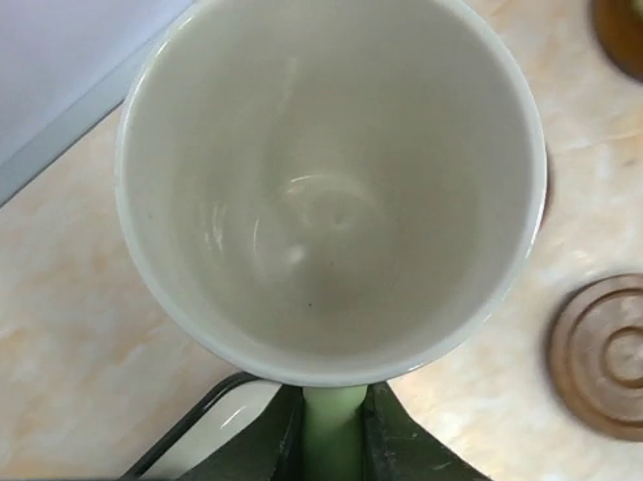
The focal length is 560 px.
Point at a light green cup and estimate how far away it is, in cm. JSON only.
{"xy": [332, 146], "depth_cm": 13.0}
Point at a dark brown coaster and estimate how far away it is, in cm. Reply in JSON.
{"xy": [631, 338], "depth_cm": 36.8}
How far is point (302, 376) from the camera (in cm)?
9.9
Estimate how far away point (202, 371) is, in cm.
38.3
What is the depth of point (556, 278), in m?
0.38
